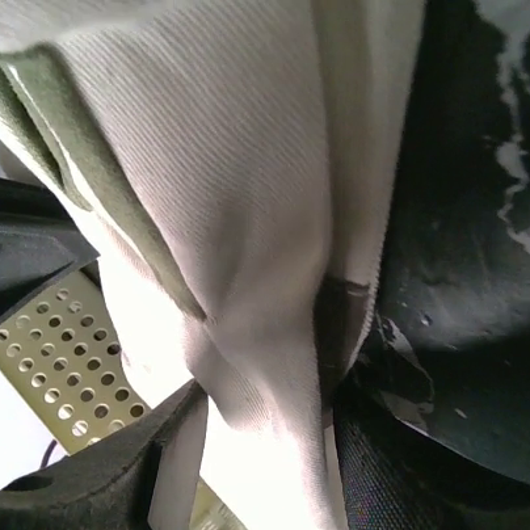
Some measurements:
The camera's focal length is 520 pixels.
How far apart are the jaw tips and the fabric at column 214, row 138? It measures 3.5 inches.
